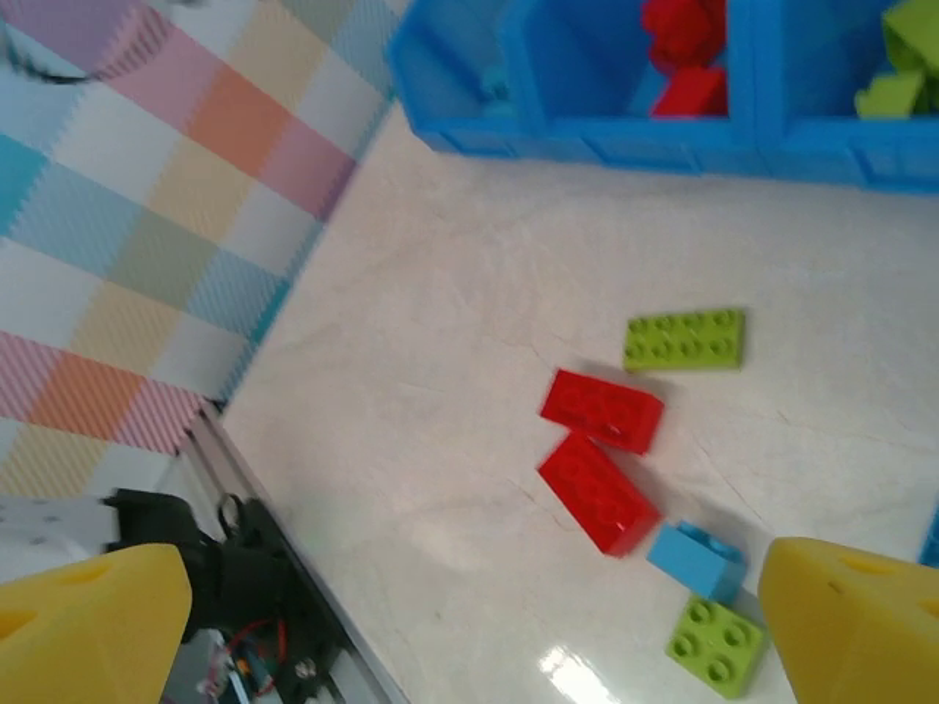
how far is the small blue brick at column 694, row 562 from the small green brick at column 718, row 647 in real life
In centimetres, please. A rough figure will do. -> 4 centimetres.
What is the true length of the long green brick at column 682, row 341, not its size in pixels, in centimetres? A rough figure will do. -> 6 centimetres.
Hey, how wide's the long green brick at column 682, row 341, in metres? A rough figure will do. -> 0.03 metres.
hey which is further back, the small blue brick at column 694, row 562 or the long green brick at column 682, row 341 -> The long green brick.
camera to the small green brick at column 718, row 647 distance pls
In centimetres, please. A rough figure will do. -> 24 centimetres.
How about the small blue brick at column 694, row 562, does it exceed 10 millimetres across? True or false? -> True.
